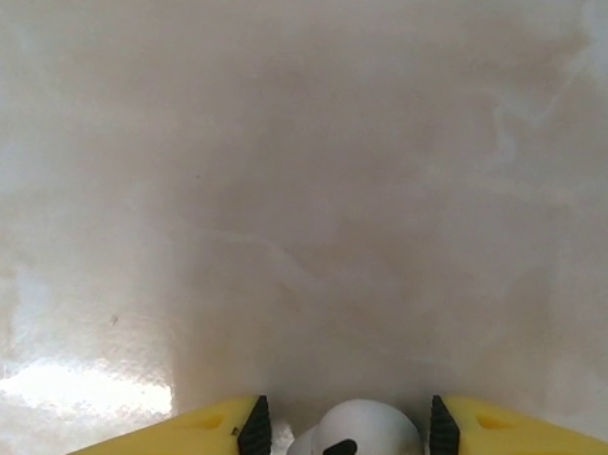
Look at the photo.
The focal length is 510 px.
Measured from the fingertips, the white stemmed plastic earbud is 1 centimeter away.
